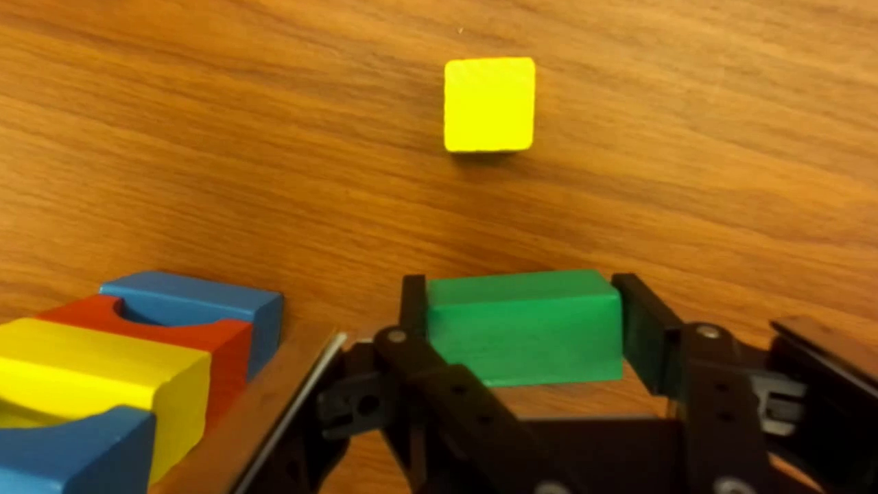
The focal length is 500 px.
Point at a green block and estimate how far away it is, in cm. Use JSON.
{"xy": [525, 326], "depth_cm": 15.8}
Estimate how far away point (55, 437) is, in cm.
10.8
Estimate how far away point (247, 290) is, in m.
0.210
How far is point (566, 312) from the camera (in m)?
0.157
